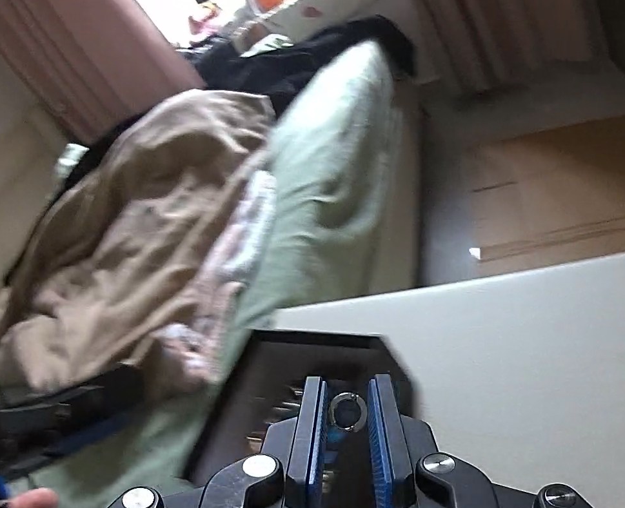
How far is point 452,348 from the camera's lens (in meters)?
0.239

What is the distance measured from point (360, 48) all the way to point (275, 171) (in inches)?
23.73

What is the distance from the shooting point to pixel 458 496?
62 millimetres

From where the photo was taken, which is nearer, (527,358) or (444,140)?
(527,358)

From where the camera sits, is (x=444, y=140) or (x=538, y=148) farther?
(x=444, y=140)

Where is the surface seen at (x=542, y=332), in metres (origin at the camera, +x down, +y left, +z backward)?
(0.046, -0.139, -0.209)

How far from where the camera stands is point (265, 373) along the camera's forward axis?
266 mm

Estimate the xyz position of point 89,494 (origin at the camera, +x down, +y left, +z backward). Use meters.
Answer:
(0.245, 0.244, -0.315)

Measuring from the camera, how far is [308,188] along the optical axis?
54.0cm

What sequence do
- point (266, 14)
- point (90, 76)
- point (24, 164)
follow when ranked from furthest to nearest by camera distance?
point (24, 164) > point (90, 76) > point (266, 14)

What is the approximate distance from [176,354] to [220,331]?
0.054m

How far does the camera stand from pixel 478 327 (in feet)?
0.783

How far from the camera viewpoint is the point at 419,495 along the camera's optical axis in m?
0.069

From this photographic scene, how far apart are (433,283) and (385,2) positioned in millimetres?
1115

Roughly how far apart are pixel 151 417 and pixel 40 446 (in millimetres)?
275

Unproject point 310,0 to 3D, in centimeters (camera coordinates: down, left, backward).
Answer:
(-102.6, 2.8, -136.8)

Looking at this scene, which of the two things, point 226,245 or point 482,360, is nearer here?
point 482,360

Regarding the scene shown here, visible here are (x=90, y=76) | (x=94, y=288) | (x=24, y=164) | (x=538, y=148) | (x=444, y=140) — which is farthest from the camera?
(x=24, y=164)

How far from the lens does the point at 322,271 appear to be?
1.563ft

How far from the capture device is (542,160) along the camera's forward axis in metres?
0.958

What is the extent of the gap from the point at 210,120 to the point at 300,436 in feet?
1.991

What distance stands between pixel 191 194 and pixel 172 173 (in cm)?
7.2

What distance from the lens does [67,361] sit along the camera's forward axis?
1.304ft
